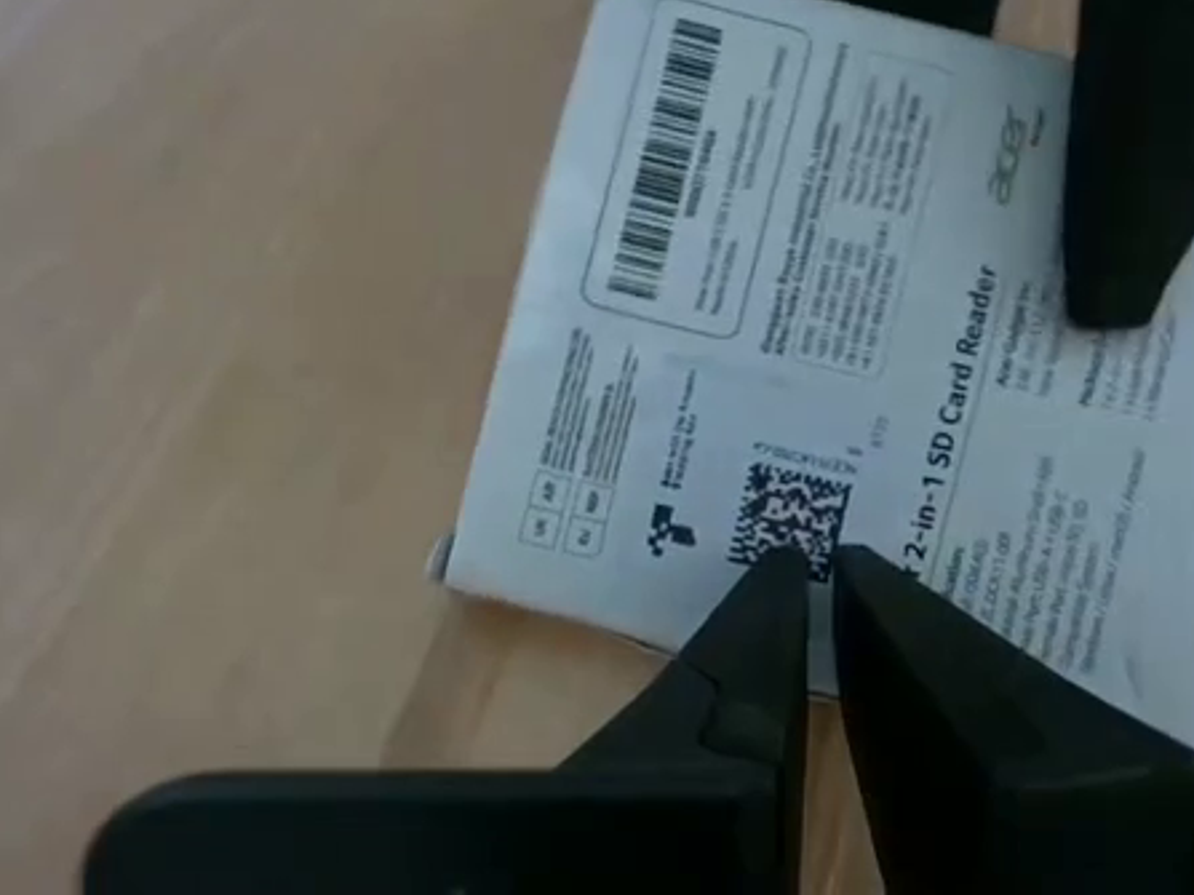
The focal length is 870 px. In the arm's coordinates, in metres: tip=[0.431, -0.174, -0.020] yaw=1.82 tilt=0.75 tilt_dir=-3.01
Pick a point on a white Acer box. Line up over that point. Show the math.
White Acer box: at (802, 375)
Going straight down, the gripper lands at: (807, 574)
Error right in the image ~ -0.004 m
Error up in the image ~ 0.017 m
Image right, in the arm's axes = (cos(yaw), sin(yaw)) = (cos(1.82), sin(1.82)) = (-0.247, 0.969)
Image up, in the arm's axes = (-sin(yaw), cos(yaw)) = (-0.969, -0.247)
Move = error right * image right + error up * image up = -0.004 * (-0.247, 0.969) + 0.017 * (-0.969, -0.247) = (-0.015, -0.008) m
Goal = tip + move = (0.431, -0.174) + (-0.015, -0.008) = (0.416, -0.182) m
Length of the move = sqrt((-0.015)**2 + (-0.008)**2) = 0.017 m
Lined up before the move (within 0.02 m)? 0.017 < 0.02, so yes
